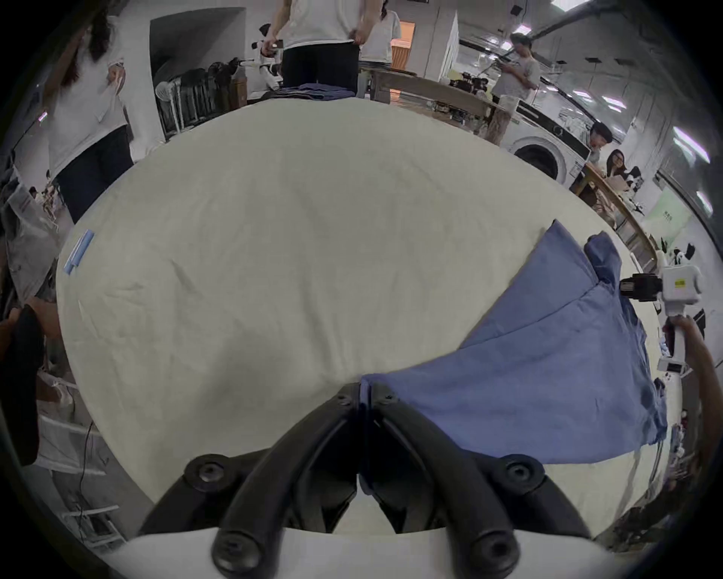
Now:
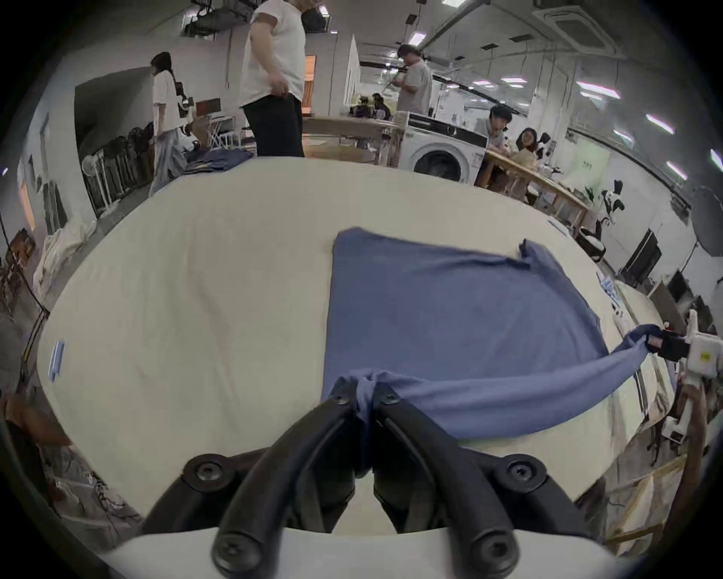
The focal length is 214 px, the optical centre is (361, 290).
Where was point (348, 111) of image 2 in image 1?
[448, 83]
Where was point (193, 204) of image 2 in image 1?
[289, 118]
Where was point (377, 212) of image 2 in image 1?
[499, 179]
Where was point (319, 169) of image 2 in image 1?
[429, 123]
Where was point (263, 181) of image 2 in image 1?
[371, 117]
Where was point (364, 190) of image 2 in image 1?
[480, 155]
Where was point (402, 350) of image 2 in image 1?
[539, 333]
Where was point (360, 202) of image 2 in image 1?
[480, 164]
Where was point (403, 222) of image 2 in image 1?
[525, 200]
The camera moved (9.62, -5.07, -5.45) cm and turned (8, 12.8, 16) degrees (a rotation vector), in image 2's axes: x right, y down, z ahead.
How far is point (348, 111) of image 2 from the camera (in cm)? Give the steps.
Same point in image 1: (448, 83)
Lens distortion: too large to triangulate
Depth ≈ 200.0 cm
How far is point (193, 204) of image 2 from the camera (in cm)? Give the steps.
Same point in image 1: (289, 118)
Lens distortion: too large to triangulate
Depth ≈ 43.6 cm
